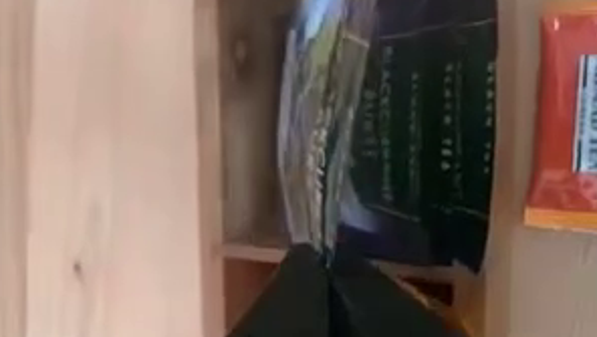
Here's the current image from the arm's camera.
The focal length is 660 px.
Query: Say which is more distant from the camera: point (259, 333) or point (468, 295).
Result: point (468, 295)
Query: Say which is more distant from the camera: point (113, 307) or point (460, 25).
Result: point (113, 307)
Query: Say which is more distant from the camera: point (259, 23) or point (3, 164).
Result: point (3, 164)
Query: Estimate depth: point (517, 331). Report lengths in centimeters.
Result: 20.1 centimetres
